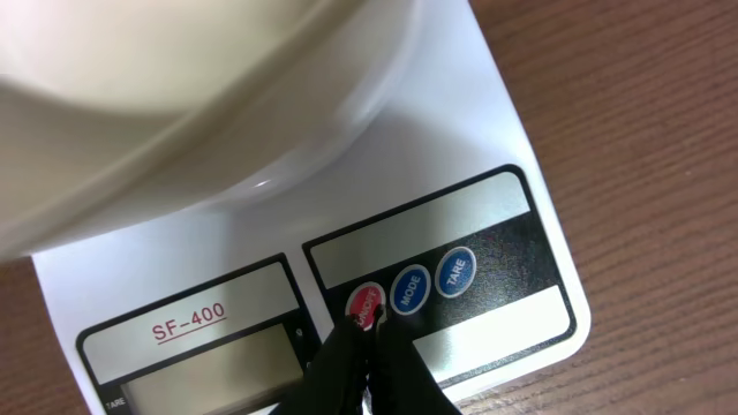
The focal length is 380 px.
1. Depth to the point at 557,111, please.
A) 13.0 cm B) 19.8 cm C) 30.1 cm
A
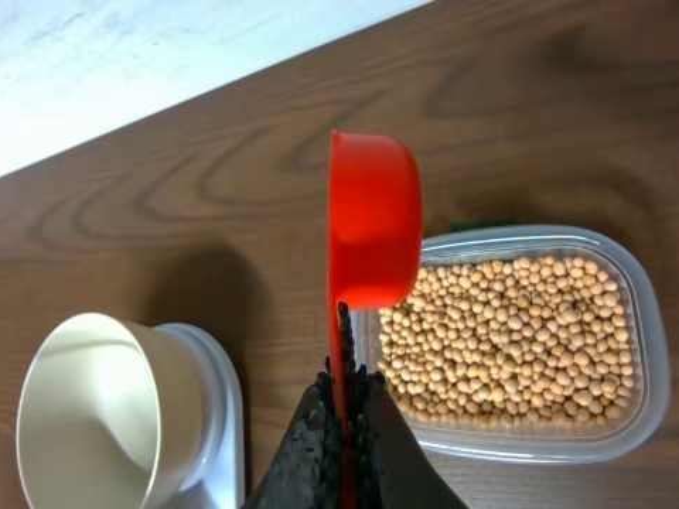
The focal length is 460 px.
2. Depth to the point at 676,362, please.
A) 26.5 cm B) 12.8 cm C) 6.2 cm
A
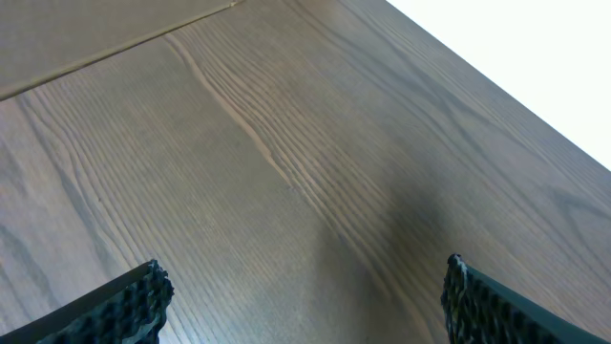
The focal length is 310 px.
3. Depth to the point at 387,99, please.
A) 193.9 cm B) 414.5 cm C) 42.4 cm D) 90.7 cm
C
